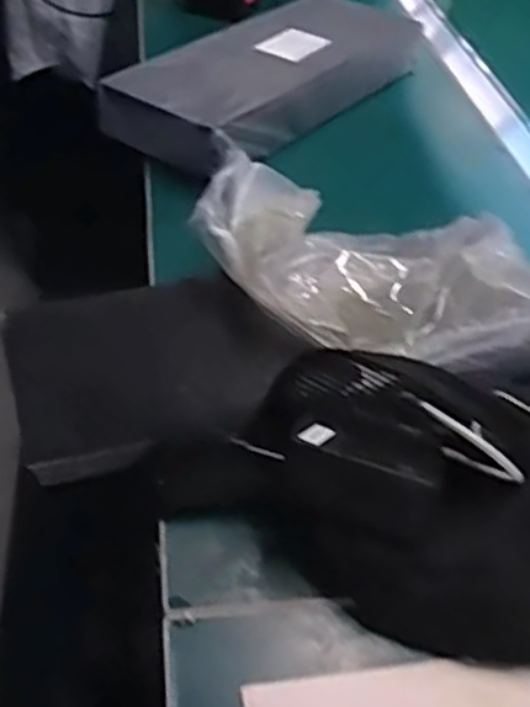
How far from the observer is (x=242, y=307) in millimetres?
498

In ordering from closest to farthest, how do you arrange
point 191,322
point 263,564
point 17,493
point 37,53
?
point 263,564, point 191,322, point 17,493, point 37,53

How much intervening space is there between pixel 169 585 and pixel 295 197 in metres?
0.282

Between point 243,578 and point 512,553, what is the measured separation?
134mm

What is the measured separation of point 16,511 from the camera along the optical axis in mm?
1297

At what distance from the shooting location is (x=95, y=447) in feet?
1.379

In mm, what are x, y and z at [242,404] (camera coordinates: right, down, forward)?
(-13, 29, 446)

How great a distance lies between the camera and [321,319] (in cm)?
49.1

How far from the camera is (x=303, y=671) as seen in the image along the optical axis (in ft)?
1.217

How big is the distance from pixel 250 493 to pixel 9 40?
4.276 feet

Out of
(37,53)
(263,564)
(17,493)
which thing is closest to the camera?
(263,564)

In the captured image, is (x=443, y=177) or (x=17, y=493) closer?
(x=443, y=177)

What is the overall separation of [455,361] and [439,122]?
1.888ft

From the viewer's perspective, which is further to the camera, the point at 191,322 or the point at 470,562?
the point at 191,322

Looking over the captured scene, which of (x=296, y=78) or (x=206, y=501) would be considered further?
(x=296, y=78)

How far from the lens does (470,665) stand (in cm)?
37.6

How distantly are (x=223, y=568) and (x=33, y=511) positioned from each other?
37.52 inches

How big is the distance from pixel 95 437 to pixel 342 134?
78.1 centimetres

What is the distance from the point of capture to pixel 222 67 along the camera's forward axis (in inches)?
28.94

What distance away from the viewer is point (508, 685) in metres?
0.372

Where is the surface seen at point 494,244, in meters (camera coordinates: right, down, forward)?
(0.164, -0.078, 0.569)

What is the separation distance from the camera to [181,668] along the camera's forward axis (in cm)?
36.3

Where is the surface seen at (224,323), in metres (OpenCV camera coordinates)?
(-0.025, -0.019, 0.484)
